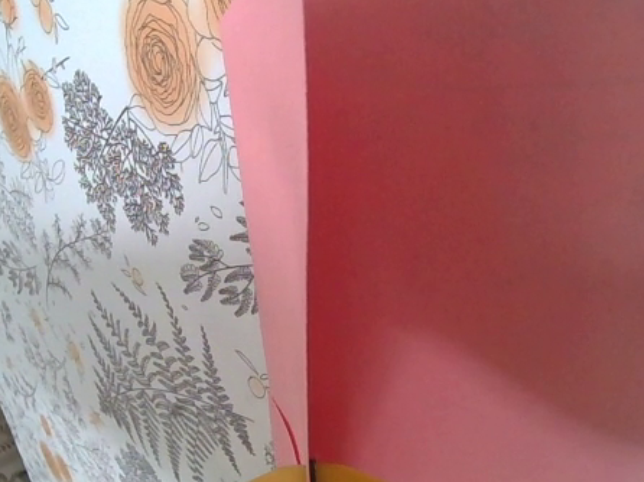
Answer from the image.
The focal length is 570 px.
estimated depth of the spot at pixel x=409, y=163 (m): 0.11
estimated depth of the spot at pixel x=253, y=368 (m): 0.18
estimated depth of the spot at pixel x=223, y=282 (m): 0.18
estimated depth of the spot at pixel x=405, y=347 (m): 0.12
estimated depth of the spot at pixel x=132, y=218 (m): 0.21
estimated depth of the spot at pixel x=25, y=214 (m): 0.30
